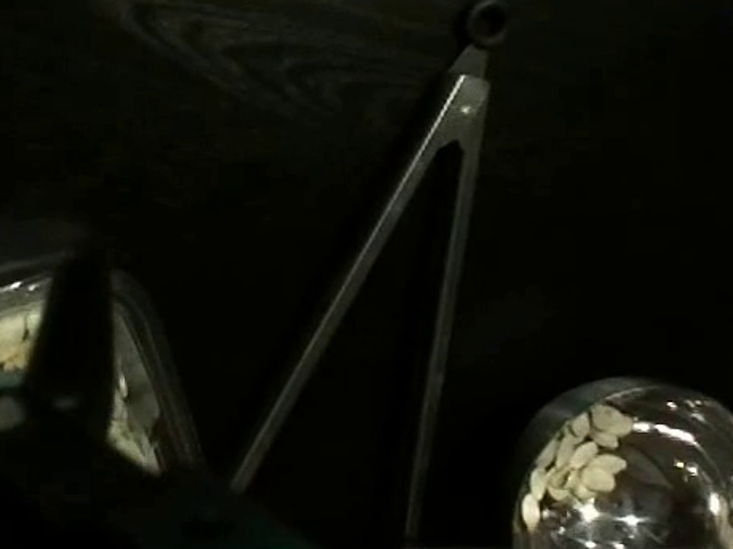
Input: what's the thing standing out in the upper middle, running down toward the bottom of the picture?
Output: a pair of metal tongs
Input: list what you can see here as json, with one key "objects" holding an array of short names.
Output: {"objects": ["metal tongs", "shiny round bowl", "clear container", "pale flat seeds", "dark tabletop"]}
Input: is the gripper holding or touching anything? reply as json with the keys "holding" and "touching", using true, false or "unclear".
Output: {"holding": "unclear", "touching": "unclear"}
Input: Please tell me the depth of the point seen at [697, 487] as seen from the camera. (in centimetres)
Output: Approximately 58.1 centimetres.
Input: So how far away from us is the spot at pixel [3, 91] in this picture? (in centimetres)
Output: Approximately 47.3 centimetres.
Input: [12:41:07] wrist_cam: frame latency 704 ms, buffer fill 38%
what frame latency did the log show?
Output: 704 ms
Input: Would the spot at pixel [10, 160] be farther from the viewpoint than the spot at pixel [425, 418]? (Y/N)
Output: N.
